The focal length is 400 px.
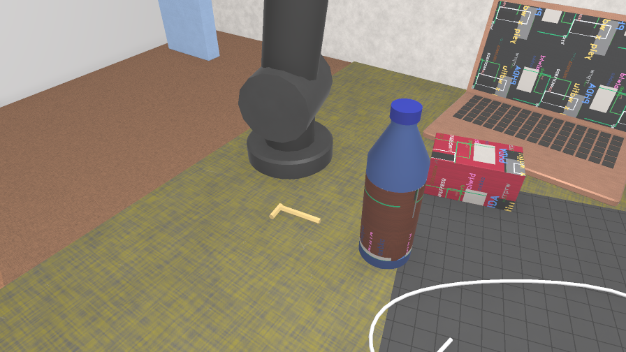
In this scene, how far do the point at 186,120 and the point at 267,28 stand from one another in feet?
6.91

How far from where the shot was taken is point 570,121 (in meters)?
0.74

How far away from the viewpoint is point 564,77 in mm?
724

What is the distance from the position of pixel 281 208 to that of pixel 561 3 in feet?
8.02

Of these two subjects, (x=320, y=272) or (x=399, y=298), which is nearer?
(x=399, y=298)

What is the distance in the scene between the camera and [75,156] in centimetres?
219.9

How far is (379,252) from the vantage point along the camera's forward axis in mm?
475

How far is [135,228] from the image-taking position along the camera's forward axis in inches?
21.54

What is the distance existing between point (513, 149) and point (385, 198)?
267 mm

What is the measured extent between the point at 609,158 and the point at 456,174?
29.1 cm

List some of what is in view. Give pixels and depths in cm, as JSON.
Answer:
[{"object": "box", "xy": [476, 171], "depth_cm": 54.9}, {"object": "hex key", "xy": [294, 213], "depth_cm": 56.1}, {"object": "laptop", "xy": [550, 94], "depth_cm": 74.7}]

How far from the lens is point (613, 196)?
0.58 meters

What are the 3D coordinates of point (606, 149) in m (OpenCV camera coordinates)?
(0.487, -0.044, 0.669)

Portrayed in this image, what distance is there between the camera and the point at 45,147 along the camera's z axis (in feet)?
7.43

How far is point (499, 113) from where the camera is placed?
0.77 m

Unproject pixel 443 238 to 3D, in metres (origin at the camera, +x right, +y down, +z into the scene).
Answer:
(0.172, 0.082, 0.529)

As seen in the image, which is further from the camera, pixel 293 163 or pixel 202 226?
pixel 293 163

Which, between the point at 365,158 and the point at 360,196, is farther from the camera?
the point at 365,158
